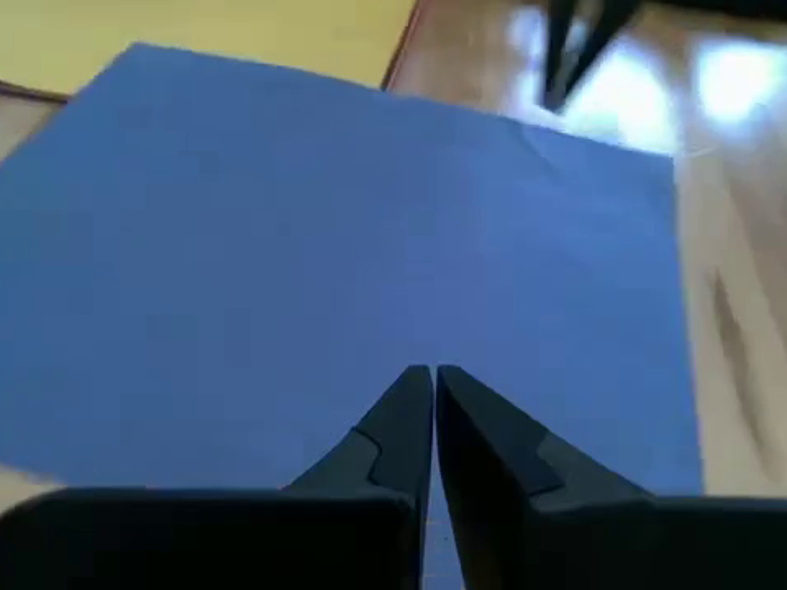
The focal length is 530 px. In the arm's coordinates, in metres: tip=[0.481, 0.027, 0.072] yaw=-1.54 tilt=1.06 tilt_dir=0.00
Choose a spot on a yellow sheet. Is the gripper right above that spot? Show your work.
Yellow sheet: at (38, 43)
Where the gripper would land: (411, 510)
Gap right in the picture ≈ -0.207 m
Gap up in the picture ≈ 0.252 m
Picture right, in the arm's axes = (cos(yaw), sin(yaw)) = (cos(-1.54), sin(-1.54)) = (0.031, -1.000)
Picture up, in the arm's axes = (-sin(yaw), cos(yaw)) = (1.000, 0.031)
Move = gap right · picture right + gap up · picture up = -0.207 · (0.031, -1.000) + 0.252 · (1.000, 0.031) = (0.246, 0.215) m
Target = tip + move = (0.481, 0.027) + (0.246, 0.215) = (0.727, 0.242) m
Distance to move = √(0.246² + 0.215²) = 0.327 m
Lined up (within 0.02 m)? 0.327 ≥ 0.02, so no
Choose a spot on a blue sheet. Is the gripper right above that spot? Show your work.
Blue sheet: at (263, 231)
Where the gripper would land: (411, 510)
Gap right in the picture ≈ -0.061 m
Gap up in the picture ≈ 0.114 m
Picture right, in the arm's axes = (cos(yaw), sin(yaw)) = (cos(-1.54), sin(-1.54)) = (0.031, -1.000)
Picture up, in the arm's axes = (-sin(yaw), cos(yaw)) = (1.000, 0.031)
Move = gap right · picture right + gap up · picture up = -0.061 · (0.031, -1.000) + 0.114 · (1.000, 0.031) = (0.112, 0.065) m
Target = tip + move = (0.481, 0.027) + (0.112, 0.065) = (0.593, 0.092) m
Distance to move = √(0.112² + 0.065²) = 0.129 m
Lined up (within 0.02 m)? 0.129 ≥ 0.02, so no
